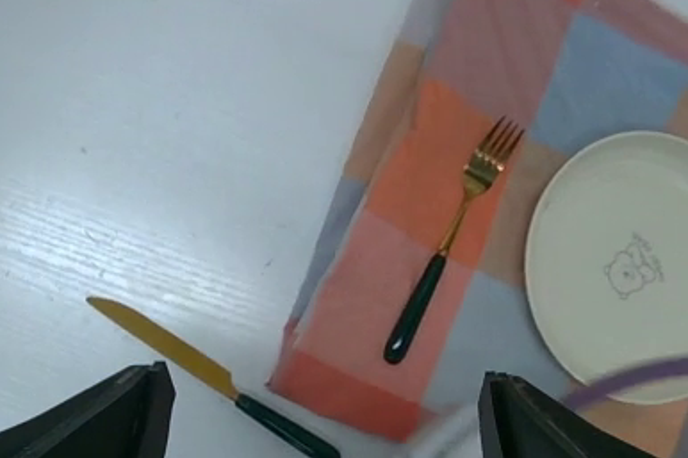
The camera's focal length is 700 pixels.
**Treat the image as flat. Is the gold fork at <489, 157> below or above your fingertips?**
above

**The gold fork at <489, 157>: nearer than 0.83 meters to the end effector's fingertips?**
yep

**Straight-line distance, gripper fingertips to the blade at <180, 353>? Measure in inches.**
roughly 13.0 inches

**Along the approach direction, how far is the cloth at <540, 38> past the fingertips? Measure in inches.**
roughly 15.3 inches

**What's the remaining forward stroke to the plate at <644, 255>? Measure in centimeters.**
roughly 28.5 centimeters

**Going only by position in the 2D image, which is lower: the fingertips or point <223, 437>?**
point <223, 437>

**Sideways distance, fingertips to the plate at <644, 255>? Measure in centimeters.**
right by 22.6 centimeters

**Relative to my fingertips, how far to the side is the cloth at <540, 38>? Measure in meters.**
right by 0.141 meters

